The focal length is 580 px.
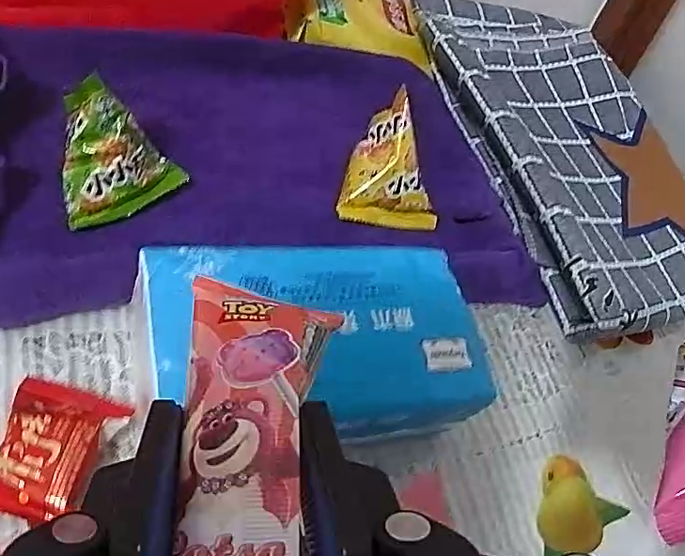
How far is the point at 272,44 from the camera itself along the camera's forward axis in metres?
0.40

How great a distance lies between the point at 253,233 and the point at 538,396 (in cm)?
20.2

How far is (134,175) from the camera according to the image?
0.29m

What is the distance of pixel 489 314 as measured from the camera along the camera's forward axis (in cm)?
36.6

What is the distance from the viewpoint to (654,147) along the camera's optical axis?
0.52 meters

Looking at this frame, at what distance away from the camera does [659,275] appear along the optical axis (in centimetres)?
44.0

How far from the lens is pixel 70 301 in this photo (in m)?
0.25

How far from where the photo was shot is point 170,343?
0.697 feet

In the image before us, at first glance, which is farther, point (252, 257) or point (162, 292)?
point (252, 257)

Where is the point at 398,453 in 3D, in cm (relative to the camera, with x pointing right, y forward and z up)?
(3.1, 28.6, -8.9)

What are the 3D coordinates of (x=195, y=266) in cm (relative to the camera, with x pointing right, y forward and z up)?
(-6.1, 23.5, 0.5)

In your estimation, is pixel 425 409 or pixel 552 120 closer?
pixel 425 409

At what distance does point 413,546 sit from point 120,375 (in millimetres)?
213

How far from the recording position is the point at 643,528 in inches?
12.25

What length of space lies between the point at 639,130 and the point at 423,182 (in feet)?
0.95

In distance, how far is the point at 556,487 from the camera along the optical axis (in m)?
0.31

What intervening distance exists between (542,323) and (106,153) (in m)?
0.30

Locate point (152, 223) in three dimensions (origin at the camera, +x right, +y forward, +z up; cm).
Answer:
(-10.5, 30.7, 3.0)

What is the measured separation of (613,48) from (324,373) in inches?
25.53

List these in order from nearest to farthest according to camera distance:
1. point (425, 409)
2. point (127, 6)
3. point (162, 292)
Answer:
point (162, 292), point (425, 409), point (127, 6)

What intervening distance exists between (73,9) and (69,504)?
31.9 centimetres

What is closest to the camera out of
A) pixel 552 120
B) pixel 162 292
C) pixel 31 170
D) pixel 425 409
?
pixel 162 292

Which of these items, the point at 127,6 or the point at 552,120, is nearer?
the point at 127,6
